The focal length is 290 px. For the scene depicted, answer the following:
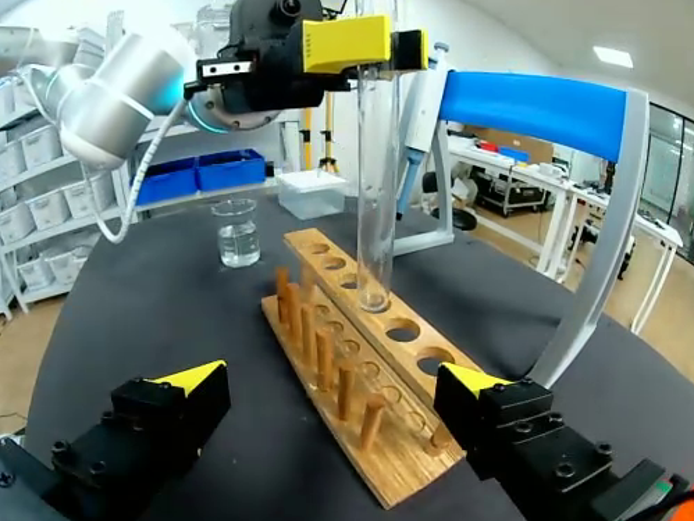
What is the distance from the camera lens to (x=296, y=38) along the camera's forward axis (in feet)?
0.404

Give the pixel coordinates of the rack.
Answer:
[363, 399]

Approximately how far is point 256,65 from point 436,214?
175.5cm

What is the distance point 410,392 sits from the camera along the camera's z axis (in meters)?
0.209

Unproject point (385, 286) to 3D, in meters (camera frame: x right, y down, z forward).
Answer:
(0.024, 0.016, 0.178)

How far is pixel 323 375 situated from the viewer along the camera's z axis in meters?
0.200

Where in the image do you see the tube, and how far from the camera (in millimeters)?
[373, 147], 135 millimeters

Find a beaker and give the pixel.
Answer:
[238, 234]

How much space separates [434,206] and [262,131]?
59.59 inches

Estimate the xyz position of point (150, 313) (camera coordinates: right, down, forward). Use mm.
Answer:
(-235, 64, 292)

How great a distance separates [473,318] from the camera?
0.307 metres

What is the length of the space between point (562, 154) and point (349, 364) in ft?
19.016

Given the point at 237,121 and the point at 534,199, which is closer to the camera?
the point at 237,121

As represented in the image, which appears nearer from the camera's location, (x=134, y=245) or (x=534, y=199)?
(x=134, y=245)

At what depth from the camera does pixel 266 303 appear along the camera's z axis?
0.305 m

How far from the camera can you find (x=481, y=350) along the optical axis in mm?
262

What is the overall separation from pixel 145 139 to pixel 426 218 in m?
1.568

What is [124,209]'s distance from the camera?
1.380 meters

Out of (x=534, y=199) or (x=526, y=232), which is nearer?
(x=526, y=232)

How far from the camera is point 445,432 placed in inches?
5.66
